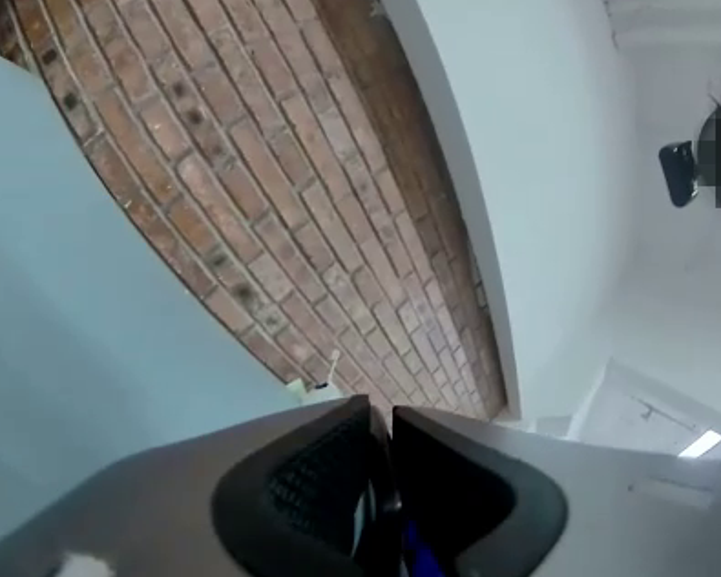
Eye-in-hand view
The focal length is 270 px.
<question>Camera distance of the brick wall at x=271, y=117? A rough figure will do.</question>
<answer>48cm.</answer>
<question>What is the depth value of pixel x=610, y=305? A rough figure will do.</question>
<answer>159cm.</answer>
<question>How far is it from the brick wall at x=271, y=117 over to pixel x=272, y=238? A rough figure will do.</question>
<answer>25cm.</answer>
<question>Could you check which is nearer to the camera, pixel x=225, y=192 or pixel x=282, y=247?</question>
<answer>Pixel x=225, y=192.</answer>
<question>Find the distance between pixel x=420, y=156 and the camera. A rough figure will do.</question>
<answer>66cm.</answer>
